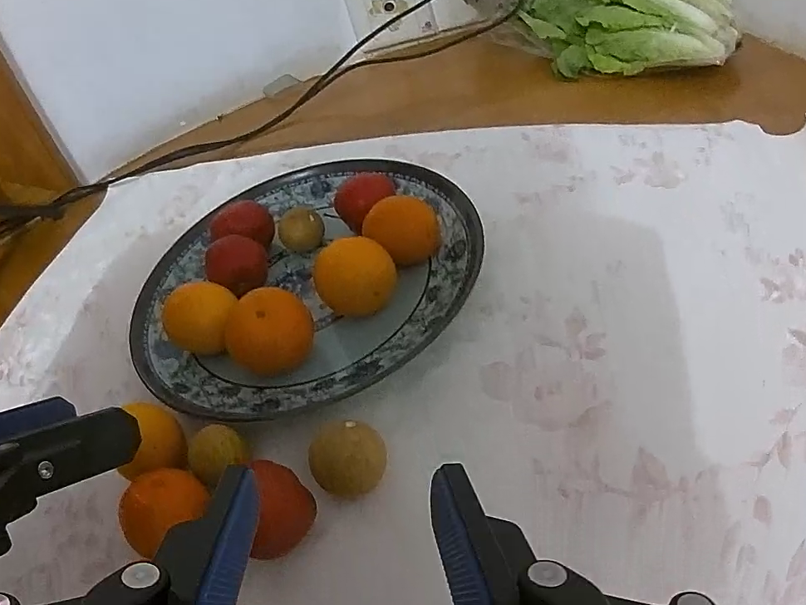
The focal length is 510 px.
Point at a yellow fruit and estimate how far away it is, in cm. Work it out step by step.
Pixel: (348, 454)
Edge pixels: (348, 420), (348, 498)
Apparent size = 498 - 420 = 78 px
Physical size ≈ 2.5 cm
Depth = focal length · physical size / apparent size = 510 · 2.5 / 78 = 16.3 cm
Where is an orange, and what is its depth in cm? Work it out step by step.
Pixel: (353, 273)
Edge pixels: (313, 277), (396, 277)
Apparent size = 396 - 313 = 83 px
Physical size ≈ 3.4 cm
Depth = focal length · physical size / apparent size = 510 · 3.4 / 83 = 20.9 cm
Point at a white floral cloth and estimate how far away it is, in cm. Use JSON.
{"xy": [704, 367], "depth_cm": 15.8}
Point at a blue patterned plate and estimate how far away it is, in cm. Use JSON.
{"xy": [357, 352], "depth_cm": 20.6}
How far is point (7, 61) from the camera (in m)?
0.362
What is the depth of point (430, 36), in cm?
47.2
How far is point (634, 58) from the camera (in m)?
0.316
